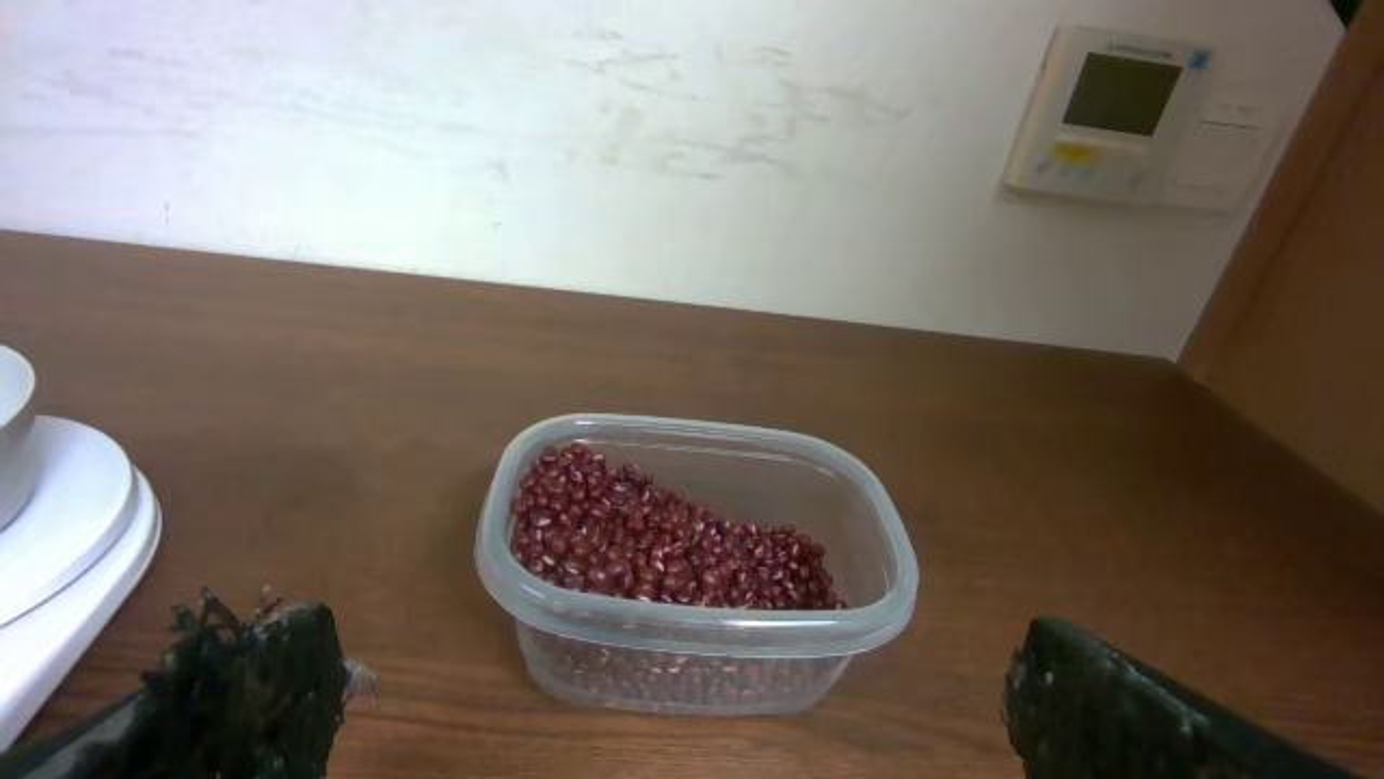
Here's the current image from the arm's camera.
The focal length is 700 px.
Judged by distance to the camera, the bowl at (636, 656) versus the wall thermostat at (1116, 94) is closer.
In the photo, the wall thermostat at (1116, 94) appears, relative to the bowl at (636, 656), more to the right.
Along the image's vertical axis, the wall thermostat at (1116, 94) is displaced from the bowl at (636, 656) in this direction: up.
